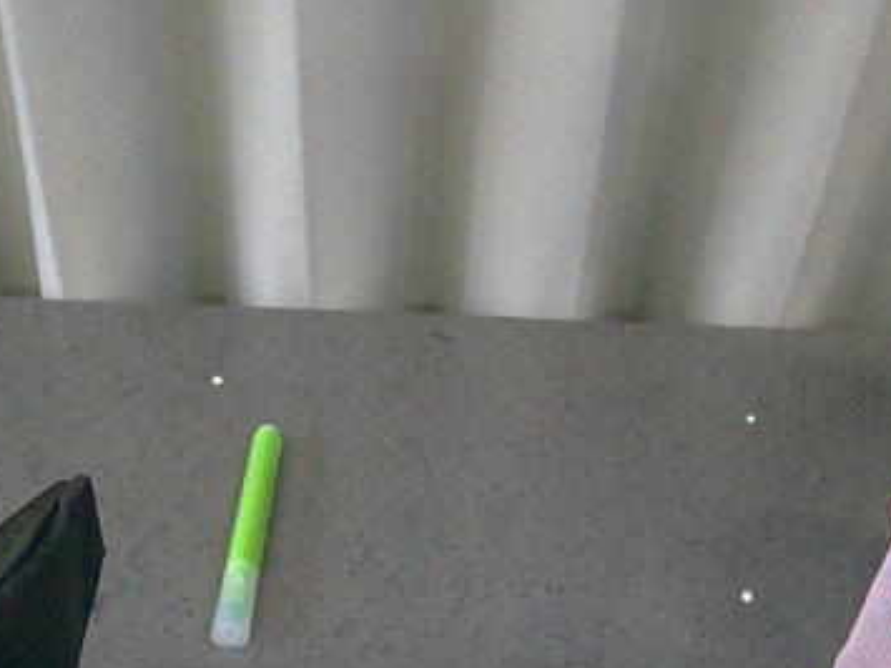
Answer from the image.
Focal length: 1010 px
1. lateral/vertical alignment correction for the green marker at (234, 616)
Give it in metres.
0.081 m to the left / 0.262 m down.
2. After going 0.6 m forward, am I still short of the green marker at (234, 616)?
No.
